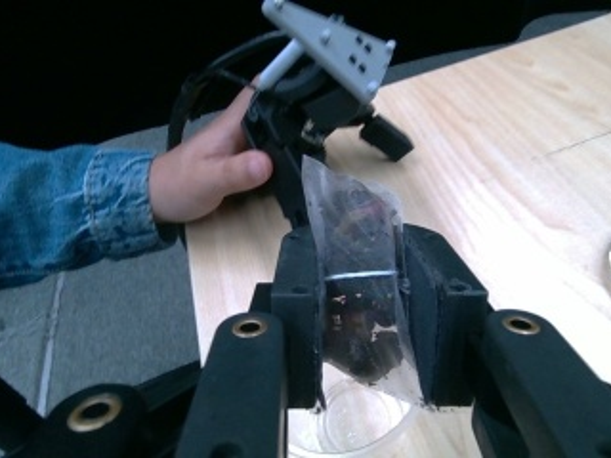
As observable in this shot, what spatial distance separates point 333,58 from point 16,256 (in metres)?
0.26

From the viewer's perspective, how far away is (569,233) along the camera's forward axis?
26.7cm

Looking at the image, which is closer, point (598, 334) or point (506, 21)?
point (598, 334)

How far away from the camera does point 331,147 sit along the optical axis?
36.7cm

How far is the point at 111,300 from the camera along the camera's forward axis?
1132 mm

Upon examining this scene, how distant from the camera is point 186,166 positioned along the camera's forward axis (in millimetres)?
280

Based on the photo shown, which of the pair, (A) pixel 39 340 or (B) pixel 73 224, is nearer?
(B) pixel 73 224

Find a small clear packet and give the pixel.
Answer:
[358,258]

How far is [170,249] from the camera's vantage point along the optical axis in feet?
3.94

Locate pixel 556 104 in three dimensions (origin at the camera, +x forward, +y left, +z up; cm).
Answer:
(34.8, -21.8, 10.8)

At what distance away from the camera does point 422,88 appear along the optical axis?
39.7cm

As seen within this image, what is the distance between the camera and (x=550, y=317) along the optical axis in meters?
0.23

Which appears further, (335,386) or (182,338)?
(182,338)

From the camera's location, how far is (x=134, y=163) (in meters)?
0.29

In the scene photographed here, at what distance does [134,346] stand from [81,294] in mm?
265

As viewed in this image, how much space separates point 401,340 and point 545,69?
39.8 centimetres

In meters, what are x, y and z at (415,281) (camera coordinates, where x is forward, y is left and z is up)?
(0.086, -0.023, -0.011)

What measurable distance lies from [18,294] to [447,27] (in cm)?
146.8
